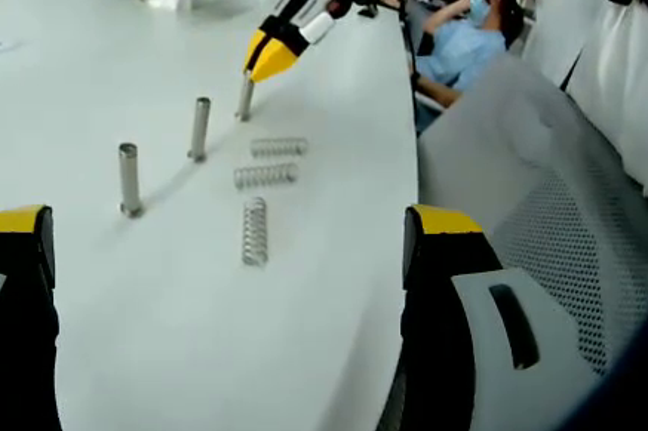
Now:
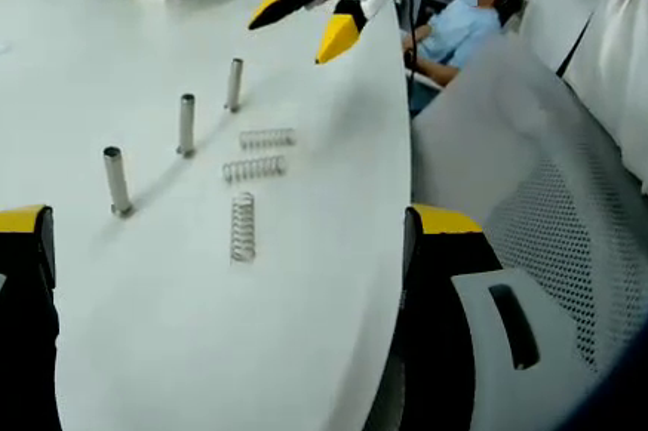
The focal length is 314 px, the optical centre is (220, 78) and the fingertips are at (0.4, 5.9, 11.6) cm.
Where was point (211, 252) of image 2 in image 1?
[221, 255]
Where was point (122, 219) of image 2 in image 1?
[131, 219]
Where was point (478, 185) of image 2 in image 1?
[484, 200]
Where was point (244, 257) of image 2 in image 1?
[255, 261]
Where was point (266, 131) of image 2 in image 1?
[277, 139]
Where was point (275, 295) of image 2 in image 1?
[285, 299]
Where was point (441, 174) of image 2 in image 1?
[446, 189]
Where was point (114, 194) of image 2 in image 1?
[126, 193]
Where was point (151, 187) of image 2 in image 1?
[162, 189]
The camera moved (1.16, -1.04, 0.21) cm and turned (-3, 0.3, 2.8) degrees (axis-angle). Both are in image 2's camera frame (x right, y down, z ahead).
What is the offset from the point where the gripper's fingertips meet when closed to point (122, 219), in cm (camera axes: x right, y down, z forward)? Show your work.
In image 1: (131, 219)
Lens distortion: too large to triangulate
Estimated depth ≈ 20.1 cm
Right of the camera ≈ -7.1 cm
Down from the camera ≈ 10.2 cm
From the fingertips = (right, down, depth) - fingertips = (-7.1, 10.2, 20.1) - (0.4, 5.9, 11.6) = (-7.5, 4.3, 8.5) cm
Would the fingertips close on that exact spot? no
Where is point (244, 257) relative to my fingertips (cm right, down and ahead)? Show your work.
In image 1: (255, 261)
Lens distortion: noticeable, but triangulation still works here
Without the rotation = (255, 261) rotated by (3, -0.3, -2.8) degrees = (261, 238)
Parallax in y = 238 - 257 = -19 px
Pixels from centre = 238 - 78 = 160 px
Depth = (focal length * move down - pixels from centre * move ahead) / parallax = (314 * (-1.04) - 160 * 0.21) / (-19) = (-326.56 - 33.6) / (-19) = -360.16 / (-19) = 19.0 cm
Right of the camera ≈ 1.6 cm
Down from the camera ≈ 12.3 cm
From the fingertips = (right, down, depth) - fingertips = (1.6, 12.3, 19.0) - (0.4, 5.9, 11.6) = (1.2, 6.4, 7.4) cm
Would the fingertips close on that exact spot? no
